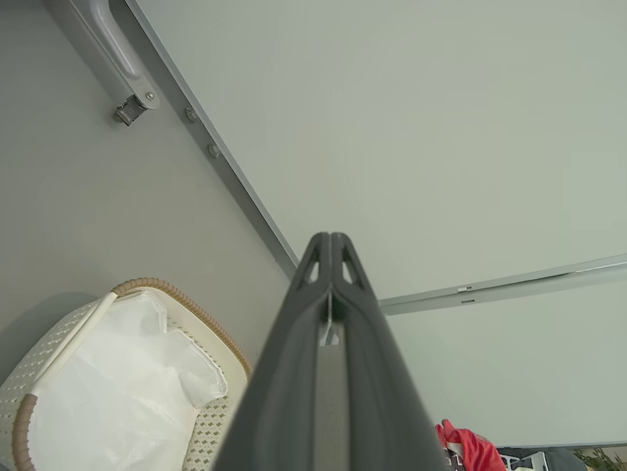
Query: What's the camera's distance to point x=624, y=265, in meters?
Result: Looks like 0.686 m.
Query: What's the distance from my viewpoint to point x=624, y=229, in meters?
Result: It's 0.664 m away.
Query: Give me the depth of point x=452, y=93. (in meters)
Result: That's 0.614 m.
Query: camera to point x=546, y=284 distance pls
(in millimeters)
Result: I'd say 790 mm.
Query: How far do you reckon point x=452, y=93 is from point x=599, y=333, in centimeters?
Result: I'd say 78.4 cm.
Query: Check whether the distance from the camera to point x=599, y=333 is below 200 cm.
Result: Yep
